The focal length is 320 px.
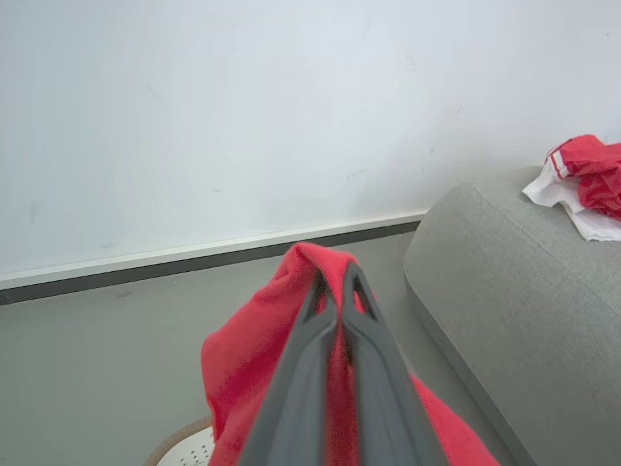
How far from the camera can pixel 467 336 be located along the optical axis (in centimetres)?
47.8

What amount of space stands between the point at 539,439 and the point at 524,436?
0.029 meters

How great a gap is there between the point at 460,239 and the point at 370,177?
0.292 m

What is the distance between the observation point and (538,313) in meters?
0.374

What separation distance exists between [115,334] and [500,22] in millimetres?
914

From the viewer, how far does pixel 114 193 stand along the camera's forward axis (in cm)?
54.0

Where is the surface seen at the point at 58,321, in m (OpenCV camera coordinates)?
(-0.455, 0.160, 0.579)

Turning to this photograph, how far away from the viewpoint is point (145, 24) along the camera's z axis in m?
0.412

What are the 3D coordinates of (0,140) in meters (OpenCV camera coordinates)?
(-0.414, -0.124, 0.435)

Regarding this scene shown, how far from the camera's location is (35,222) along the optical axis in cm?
52.3

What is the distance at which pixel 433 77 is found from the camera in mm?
603

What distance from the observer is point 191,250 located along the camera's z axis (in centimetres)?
66.0

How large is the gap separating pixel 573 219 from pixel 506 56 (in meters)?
0.415

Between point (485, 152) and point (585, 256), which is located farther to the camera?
point (485, 152)

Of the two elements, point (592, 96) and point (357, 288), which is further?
point (592, 96)

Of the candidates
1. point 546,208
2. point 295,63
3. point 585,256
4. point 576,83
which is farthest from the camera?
point 576,83

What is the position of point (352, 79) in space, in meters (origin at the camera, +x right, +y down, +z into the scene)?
(0.074, -0.267, 0.553)

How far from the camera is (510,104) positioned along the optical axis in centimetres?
72.0

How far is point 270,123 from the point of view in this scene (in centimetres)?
55.4

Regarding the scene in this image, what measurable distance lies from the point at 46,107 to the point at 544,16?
0.867 meters

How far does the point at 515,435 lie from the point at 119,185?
28.53 inches

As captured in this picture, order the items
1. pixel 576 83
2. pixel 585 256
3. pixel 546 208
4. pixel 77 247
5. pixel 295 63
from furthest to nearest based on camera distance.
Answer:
1. pixel 576 83
2. pixel 77 247
3. pixel 295 63
4. pixel 546 208
5. pixel 585 256
